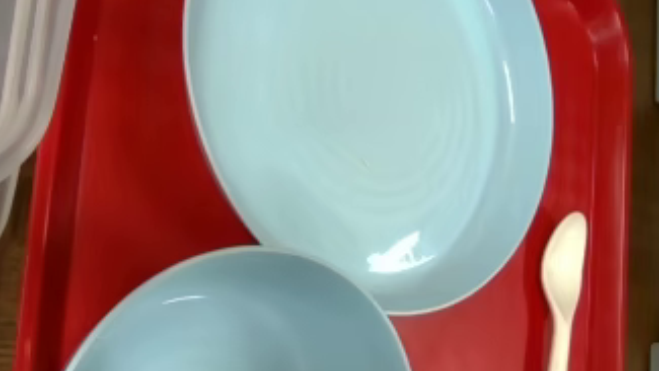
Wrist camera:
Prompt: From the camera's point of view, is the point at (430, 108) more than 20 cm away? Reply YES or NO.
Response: YES.

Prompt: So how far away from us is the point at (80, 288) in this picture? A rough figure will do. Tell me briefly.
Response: Somewhere near 20 cm.

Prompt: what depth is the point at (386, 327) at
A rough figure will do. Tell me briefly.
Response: Depth: 21 cm.

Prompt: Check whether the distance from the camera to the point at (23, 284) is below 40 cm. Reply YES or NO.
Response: YES.

